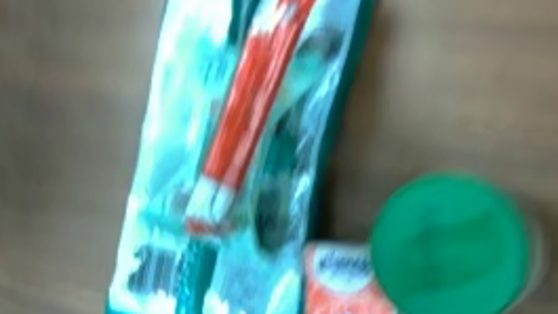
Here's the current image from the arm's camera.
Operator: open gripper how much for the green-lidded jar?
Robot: Side to side, the width of the green-lidded jar is about 6.6 cm.
